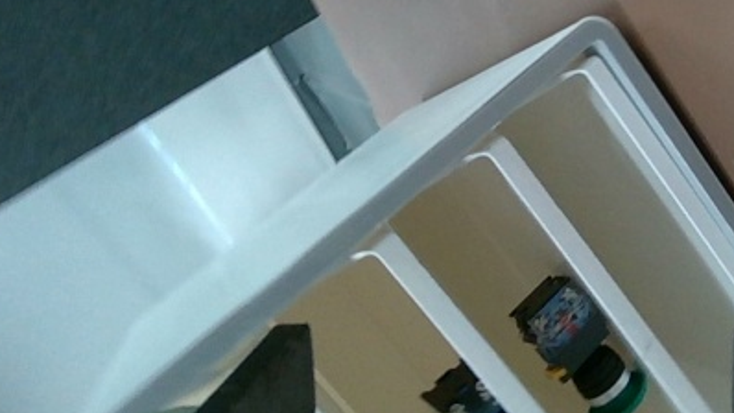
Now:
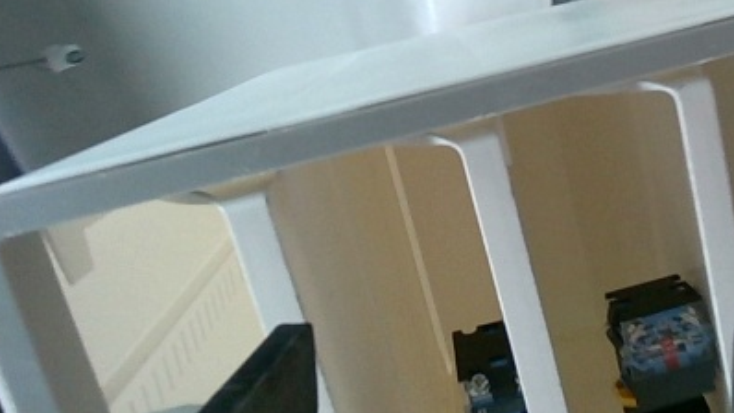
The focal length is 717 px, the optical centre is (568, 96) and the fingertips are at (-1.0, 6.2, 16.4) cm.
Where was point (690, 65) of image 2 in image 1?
[488, 132]
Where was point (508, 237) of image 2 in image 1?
[432, 293]
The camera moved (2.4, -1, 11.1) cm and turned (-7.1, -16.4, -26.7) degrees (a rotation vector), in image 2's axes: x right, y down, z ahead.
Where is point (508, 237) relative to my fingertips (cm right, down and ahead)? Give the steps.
In image 1: (432, 293)
Lens distortion: small
Without the rotation = (432, 293) rotated by (7.1, 16.4, 26.7) degrees = (582, 167)
Disparity in x = 582 - 508 = 74 px
Pixels from centre = 582 - 568 = 14 px
Depth = (focal length * move right - pixels from centre * move ahead) / disparity = (717 * 2.4 - 14 * 11.1) / 74 = (1720.8 - 155.4) / 74 = 1565.4 / 74 = 21.2 cm
Right of the camera = (x - centre x) * depth / focal length = (508 - 568) * 21.2 / 717 = -1.8 cm
Down from the camera = (y - centre y) * depth / focal length = (237 - 96) * 21.2 / 717 = 4.2 cm
From the fingertips = (right, down, depth) - fingertips = (-1.8, 4.2, 21.2) - (-1.0, 6.2, 16.4) = (-0.8, -2.0, 4.8) cm
Between the fingers? no
